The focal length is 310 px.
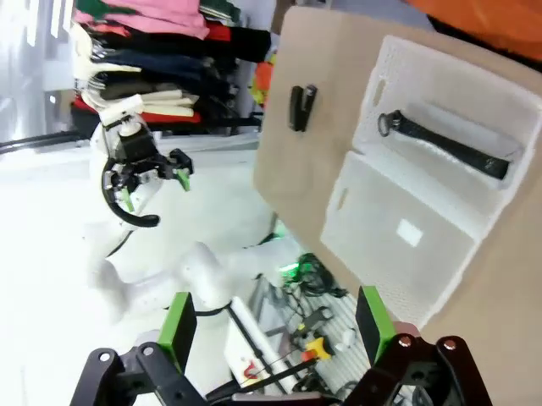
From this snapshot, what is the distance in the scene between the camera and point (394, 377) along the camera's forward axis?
78mm

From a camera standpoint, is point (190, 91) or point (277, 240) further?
point (190, 91)

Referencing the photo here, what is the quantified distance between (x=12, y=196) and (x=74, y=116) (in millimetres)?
625

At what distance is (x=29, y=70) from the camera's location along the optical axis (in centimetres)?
247.5

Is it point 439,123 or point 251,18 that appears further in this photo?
point 251,18

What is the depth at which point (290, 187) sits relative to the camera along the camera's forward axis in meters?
0.859

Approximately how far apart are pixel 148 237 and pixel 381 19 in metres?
2.014

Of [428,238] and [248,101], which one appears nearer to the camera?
[428,238]

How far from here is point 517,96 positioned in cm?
32.6

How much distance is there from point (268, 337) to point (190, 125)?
146.3cm

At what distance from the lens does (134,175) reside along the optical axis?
482mm

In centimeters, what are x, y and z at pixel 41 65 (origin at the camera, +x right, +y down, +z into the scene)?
(-267.4, -163.4, 253.6)

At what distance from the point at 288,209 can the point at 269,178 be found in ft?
0.404

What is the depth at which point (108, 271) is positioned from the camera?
759mm

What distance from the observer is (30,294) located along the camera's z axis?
1662mm

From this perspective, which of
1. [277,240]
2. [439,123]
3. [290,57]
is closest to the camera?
[439,123]

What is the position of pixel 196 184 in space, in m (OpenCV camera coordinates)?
(-0.517, -0.152, 2.037)

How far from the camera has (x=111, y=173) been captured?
487 mm

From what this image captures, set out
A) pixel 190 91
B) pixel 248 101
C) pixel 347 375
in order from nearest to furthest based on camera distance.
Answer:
pixel 347 375 → pixel 190 91 → pixel 248 101

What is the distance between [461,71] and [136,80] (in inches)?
65.87

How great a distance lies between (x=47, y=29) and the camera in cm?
239.4

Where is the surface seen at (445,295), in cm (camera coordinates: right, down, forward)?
(26.8, 13.8, 41.4)

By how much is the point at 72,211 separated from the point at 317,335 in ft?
5.083
